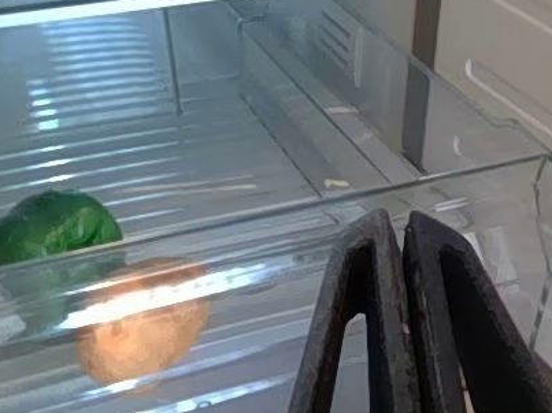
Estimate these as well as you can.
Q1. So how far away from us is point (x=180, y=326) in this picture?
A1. It's 43.4 cm away.

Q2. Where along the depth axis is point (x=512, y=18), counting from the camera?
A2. I'd estimate 51.5 cm.

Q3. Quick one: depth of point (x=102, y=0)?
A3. I'd estimate 60.5 cm.

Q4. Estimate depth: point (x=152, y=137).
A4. Roughly 76.6 cm from the viewpoint.

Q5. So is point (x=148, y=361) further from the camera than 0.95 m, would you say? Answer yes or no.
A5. no

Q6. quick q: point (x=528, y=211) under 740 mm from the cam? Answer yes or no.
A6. yes

